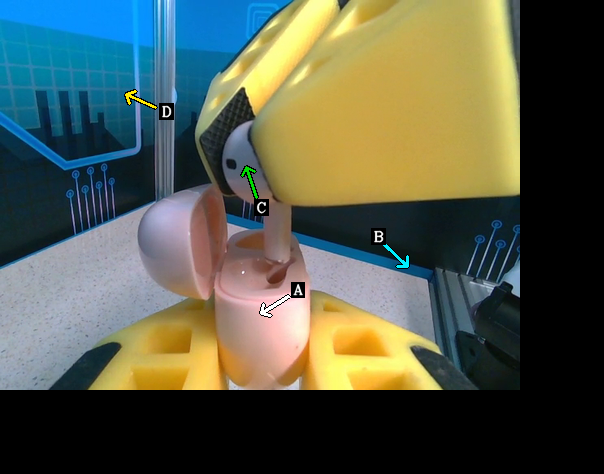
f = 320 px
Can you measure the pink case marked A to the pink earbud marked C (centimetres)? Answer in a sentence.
distance from the pink case marked A to the pink earbud marked C is roughly 2.6cm
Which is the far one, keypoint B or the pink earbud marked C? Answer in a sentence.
Between keypoint B and the pink earbud marked C, the one lying at greater depth is keypoint B.
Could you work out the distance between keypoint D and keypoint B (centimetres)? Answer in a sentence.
The real-world distance between keypoint D and keypoint B is approximately 76.4cm.
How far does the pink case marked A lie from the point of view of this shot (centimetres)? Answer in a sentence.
The distance from the camera to the pink case marked A is 5.7cm.
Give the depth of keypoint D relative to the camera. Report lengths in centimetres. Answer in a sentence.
From where the picture was taken, keypoint D is about 74.8cm away.
